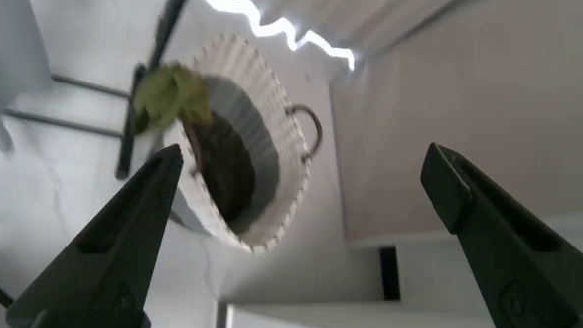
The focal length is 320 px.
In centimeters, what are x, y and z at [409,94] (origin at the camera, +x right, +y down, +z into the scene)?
(46.7, -27.7, 130.0)

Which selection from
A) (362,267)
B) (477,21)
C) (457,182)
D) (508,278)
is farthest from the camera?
(362,267)

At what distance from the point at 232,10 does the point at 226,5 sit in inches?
1.27

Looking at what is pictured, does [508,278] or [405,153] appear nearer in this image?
[508,278]

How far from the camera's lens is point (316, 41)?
160.8 centimetres

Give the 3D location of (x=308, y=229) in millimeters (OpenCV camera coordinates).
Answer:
(63, 263, 1320)

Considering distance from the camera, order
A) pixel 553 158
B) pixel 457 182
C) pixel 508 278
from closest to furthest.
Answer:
pixel 508 278 < pixel 457 182 < pixel 553 158

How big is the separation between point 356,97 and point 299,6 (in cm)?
47.6

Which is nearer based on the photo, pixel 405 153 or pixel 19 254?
pixel 19 254

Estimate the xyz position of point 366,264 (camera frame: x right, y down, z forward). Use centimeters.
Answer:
(32.8, 44.4, 143.8)

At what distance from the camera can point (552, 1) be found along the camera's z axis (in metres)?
0.966

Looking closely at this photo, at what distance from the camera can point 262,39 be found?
143.2cm

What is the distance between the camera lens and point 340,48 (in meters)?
1.670

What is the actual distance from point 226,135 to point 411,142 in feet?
2.305

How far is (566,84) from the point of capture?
911 millimetres

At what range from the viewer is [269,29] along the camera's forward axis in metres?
1.460

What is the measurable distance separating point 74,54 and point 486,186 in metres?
1.166

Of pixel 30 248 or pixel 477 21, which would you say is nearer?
pixel 30 248

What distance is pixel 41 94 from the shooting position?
88.9cm

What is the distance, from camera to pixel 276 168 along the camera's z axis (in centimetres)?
96.2

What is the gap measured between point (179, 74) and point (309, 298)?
0.976 m

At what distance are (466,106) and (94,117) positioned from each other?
1.218 metres

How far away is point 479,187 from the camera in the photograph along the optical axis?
16.2cm
